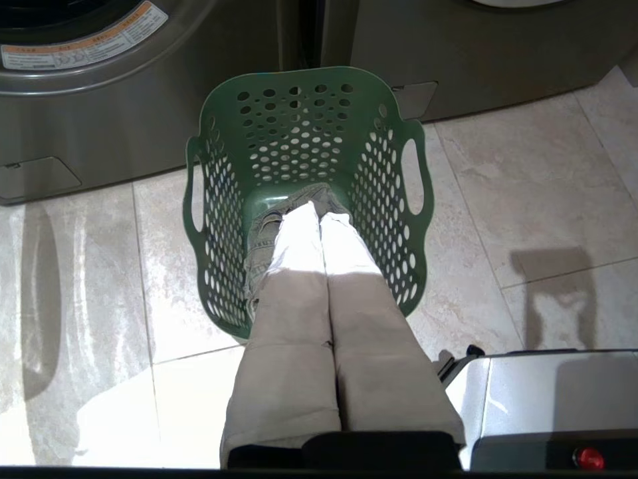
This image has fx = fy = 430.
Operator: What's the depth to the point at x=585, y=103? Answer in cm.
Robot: 99.2 cm
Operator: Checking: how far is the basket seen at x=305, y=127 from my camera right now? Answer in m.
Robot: 0.721 m
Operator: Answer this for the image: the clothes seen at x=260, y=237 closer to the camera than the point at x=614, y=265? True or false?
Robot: True
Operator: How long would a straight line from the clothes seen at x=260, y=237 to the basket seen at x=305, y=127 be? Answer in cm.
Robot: 20.1 cm
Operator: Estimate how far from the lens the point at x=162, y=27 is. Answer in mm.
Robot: 587 mm
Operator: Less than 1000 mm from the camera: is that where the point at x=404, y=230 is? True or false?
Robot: True
